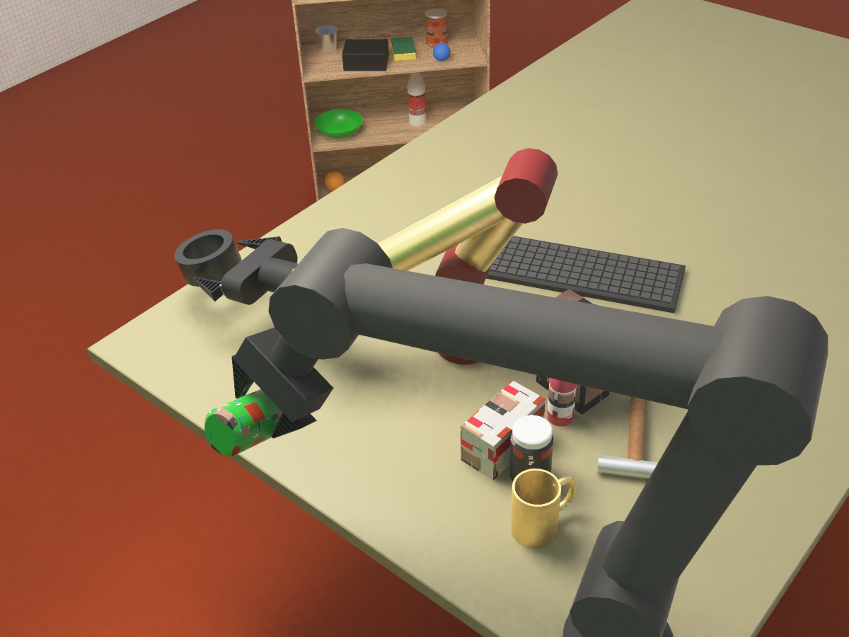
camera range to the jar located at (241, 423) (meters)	1.22
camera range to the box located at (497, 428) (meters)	1.48
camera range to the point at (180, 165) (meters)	3.80
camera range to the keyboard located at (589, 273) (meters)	1.85
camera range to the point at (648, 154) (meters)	2.18
